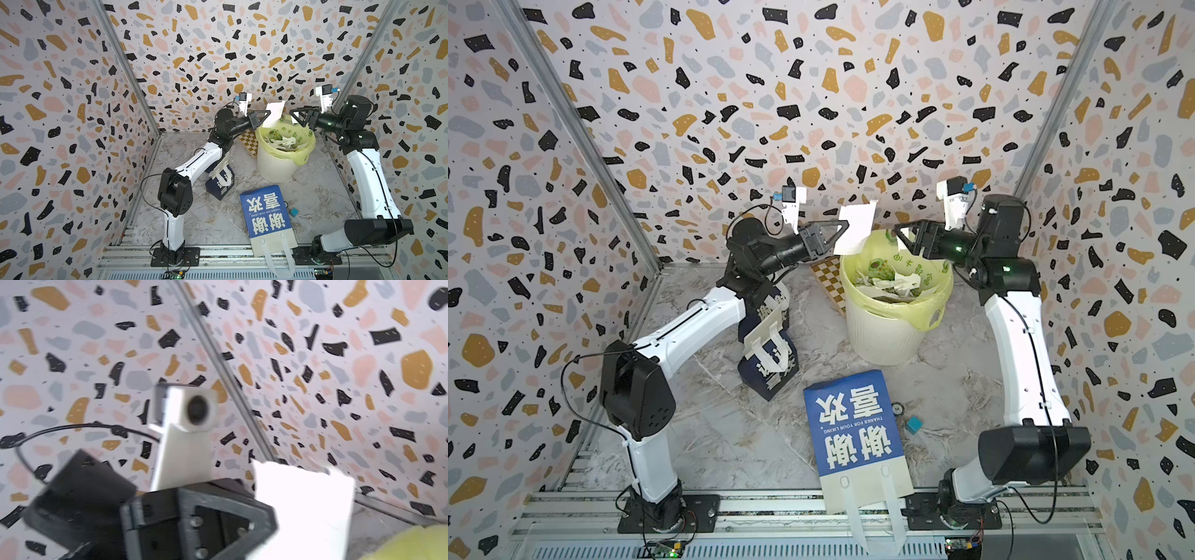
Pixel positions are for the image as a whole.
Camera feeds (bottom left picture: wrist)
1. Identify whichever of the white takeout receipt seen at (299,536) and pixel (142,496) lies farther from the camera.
It would be pixel (142,496).
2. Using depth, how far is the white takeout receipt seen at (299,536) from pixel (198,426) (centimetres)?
About 11.4 centimetres apart.
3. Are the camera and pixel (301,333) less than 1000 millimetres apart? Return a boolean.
True
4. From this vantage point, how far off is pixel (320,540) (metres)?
It's roughly 0.147 metres from the lens.
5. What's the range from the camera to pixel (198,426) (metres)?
It's roughly 0.238 metres from the lens.
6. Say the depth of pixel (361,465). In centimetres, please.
67.5 centimetres.
